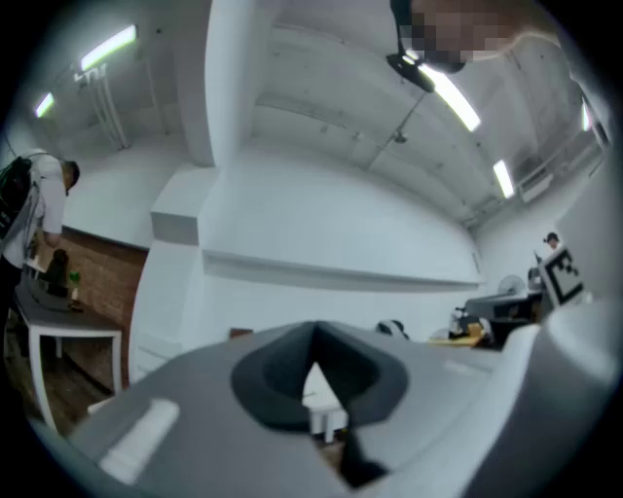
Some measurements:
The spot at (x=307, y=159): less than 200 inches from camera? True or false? true
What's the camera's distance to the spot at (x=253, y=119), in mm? 1394 millimeters
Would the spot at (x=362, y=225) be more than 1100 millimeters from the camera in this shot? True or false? true
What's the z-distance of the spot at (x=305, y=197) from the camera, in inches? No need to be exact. 53 inches
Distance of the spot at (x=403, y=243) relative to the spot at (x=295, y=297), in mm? 1343 millimeters
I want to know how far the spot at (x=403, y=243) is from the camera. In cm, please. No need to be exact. 155 centimeters
